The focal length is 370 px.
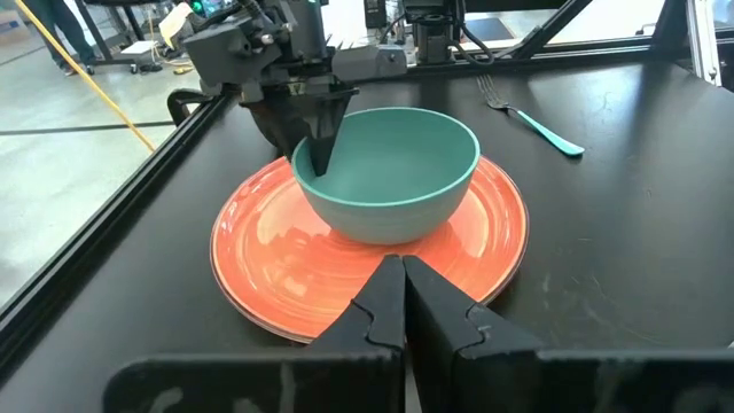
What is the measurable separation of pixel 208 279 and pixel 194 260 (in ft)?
0.104

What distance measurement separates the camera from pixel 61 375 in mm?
264

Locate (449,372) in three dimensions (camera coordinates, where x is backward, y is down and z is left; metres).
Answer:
(-0.063, 0.028, -0.014)

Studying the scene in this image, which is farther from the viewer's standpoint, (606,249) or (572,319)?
(606,249)

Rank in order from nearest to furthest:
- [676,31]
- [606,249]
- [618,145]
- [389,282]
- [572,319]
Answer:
1. [389,282]
2. [572,319]
3. [606,249]
4. [618,145]
5. [676,31]

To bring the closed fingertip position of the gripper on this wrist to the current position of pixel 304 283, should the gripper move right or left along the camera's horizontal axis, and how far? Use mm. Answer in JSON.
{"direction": "left", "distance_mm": 61}

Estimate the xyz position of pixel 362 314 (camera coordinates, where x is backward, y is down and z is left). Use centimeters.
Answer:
(-6.9, 1.9, 0.1)

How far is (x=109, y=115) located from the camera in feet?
9.563

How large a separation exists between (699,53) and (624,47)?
4.01 inches

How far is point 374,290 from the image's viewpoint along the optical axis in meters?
0.080

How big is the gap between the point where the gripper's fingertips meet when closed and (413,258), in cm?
0.8

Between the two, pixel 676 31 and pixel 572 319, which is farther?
pixel 676 31

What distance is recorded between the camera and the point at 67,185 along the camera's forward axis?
216.6cm

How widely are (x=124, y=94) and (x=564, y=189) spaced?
12.516 feet

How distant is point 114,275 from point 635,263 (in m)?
0.442

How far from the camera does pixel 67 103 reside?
322.6cm

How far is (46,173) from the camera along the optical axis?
230.4 cm

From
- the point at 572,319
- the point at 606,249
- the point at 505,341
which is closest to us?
the point at 505,341

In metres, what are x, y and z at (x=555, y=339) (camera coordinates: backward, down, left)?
(-0.246, 0.086, -0.124)

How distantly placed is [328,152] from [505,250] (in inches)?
6.34

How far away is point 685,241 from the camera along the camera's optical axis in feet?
0.969

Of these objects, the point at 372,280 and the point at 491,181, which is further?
the point at 491,181

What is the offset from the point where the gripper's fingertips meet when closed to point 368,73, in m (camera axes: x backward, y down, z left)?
(-0.146, -0.113, 0.011)

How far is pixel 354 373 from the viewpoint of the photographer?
0.035m

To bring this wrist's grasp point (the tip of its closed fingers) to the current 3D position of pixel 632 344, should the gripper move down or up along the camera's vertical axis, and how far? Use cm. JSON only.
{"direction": "down", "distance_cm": 6.8}

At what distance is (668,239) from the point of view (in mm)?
298
